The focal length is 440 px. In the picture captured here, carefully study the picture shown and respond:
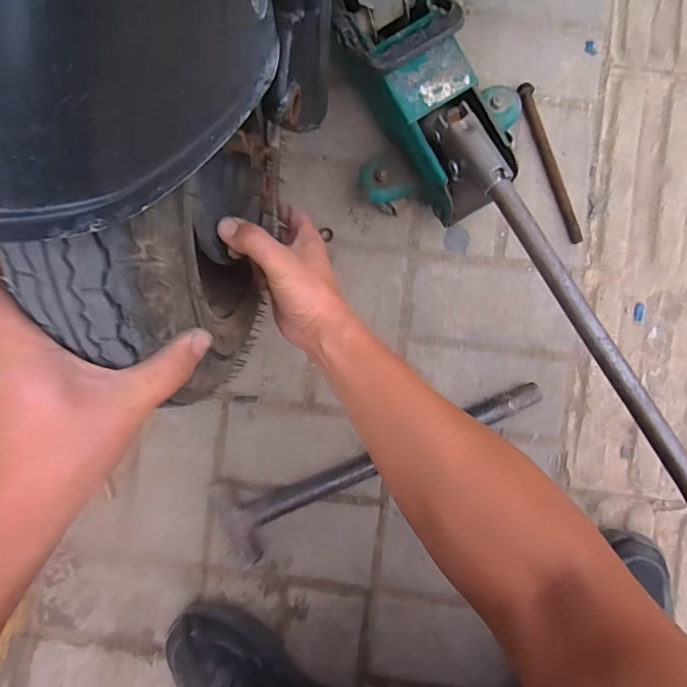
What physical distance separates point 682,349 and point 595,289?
0.12 metres

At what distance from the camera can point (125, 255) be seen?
19.8cm

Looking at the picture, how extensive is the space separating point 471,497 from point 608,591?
0.266 ft

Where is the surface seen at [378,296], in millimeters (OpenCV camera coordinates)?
(42, -56, 524)

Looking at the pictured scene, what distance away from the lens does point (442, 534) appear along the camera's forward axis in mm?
283

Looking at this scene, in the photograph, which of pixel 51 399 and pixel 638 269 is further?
pixel 638 269

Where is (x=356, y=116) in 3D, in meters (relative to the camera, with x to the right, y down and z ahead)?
(0.016, -0.276, 0.536)

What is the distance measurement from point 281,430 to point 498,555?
1.022ft

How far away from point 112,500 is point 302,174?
1.465 feet

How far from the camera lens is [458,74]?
40.8 cm

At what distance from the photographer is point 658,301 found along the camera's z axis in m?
0.52

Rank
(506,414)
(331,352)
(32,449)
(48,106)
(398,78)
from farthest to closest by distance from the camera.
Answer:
(506,414) → (398,78) → (331,352) → (32,449) → (48,106)

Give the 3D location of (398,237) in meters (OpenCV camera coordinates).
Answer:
(0.066, -0.126, 0.524)

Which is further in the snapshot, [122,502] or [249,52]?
[122,502]

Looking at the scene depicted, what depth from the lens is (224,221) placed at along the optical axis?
12.58 inches

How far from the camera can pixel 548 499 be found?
265 mm

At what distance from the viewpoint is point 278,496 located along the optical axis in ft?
1.63

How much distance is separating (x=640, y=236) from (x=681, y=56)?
0.22 meters

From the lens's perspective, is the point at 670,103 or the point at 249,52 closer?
the point at 249,52

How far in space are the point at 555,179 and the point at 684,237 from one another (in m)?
0.17

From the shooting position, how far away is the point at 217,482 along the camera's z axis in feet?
1.67

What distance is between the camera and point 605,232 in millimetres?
517

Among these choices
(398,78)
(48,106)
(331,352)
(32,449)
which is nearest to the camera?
(48,106)
